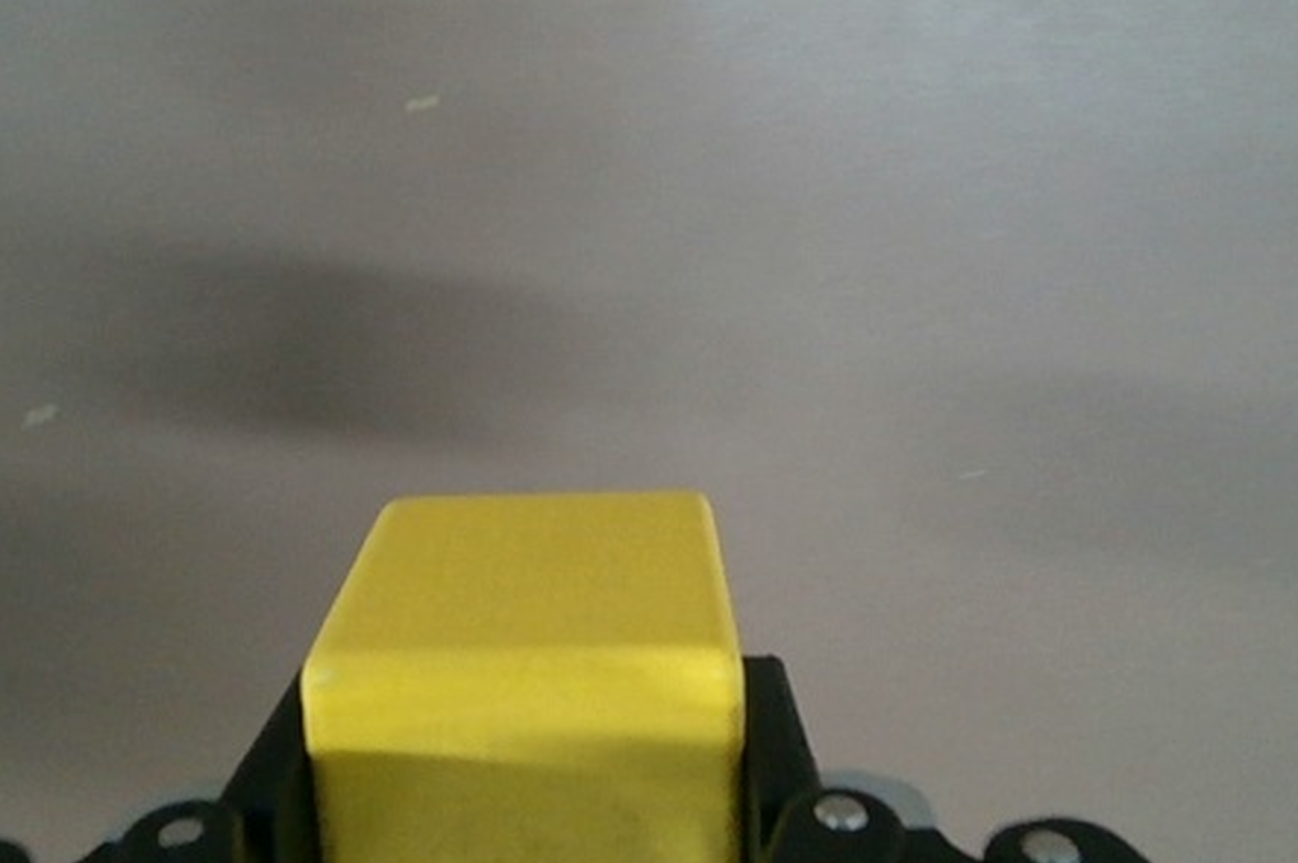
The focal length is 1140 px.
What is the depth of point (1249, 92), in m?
0.32
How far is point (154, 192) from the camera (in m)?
0.33
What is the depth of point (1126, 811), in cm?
37.7
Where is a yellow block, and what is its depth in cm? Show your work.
Location: (527, 676)
Edges: (309, 745), (738, 745)
Size in pixels = 738 - 309 = 429 px
Actual size: about 5.0 cm
Distance = focal length * actual size / size in pixels = 1140 * 5.0 / 429 = 13.3 cm
